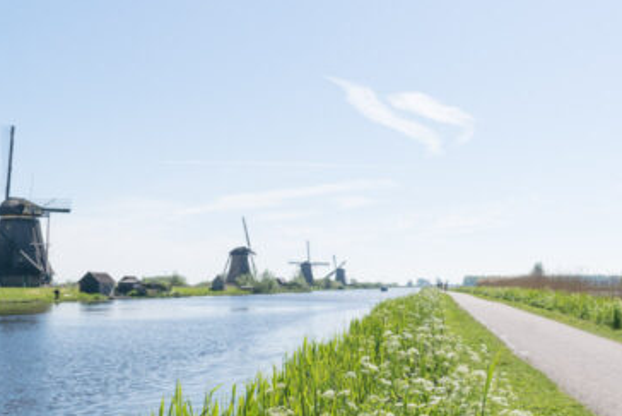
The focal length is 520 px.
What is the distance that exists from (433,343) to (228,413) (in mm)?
5312

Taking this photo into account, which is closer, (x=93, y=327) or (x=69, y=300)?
(x=93, y=327)

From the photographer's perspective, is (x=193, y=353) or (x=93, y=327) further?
(x=93, y=327)

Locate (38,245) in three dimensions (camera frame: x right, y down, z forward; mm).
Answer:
(-32181, 4909, 67829)

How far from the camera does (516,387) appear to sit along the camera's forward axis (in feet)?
32.2

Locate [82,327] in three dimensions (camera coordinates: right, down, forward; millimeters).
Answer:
(-14296, 7782, 35077)

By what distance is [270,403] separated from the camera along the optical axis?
305 inches

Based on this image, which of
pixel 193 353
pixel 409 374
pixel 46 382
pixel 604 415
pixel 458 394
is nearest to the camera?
pixel 458 394

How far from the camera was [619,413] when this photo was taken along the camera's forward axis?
25.8 feet

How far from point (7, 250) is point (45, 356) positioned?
49.9 m

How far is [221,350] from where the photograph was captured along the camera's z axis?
2321 cm

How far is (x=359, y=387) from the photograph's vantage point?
8.13m

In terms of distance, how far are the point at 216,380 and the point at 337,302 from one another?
58.5 meters

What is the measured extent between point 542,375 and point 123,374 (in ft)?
44.4

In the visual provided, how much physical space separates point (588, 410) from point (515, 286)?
5483 cm

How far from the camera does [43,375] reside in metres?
18.1

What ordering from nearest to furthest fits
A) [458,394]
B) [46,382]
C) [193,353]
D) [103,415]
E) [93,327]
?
1. [458,394]
2. [103,415]
3. [46,382]
4. [193,353]
5. [93,327]

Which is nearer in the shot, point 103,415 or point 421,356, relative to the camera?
point 421,356

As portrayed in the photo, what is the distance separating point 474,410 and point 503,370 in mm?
6456

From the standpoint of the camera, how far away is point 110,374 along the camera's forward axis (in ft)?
59.2

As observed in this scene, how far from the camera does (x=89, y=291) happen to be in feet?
256

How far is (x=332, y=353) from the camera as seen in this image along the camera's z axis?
11.4m

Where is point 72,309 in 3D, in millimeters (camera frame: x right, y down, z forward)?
(-23847, 10531, 56336)
